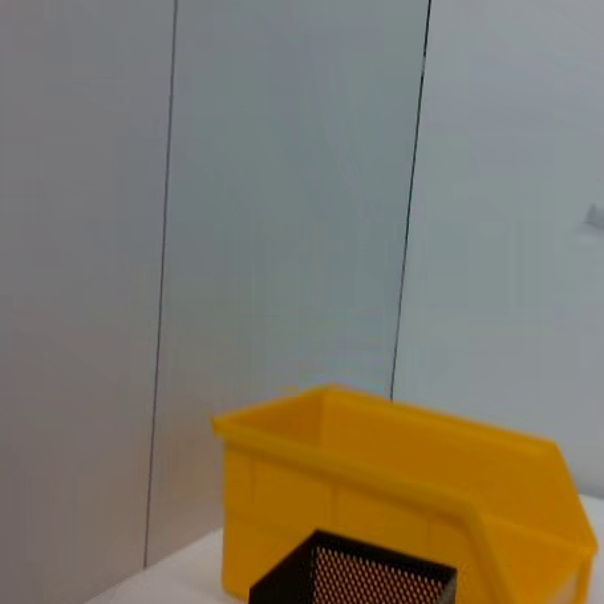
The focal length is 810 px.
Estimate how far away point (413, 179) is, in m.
0.893
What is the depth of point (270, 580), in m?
0.355
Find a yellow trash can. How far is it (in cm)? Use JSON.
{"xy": [404, 491], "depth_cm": 45.7}
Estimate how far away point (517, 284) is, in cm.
84.6
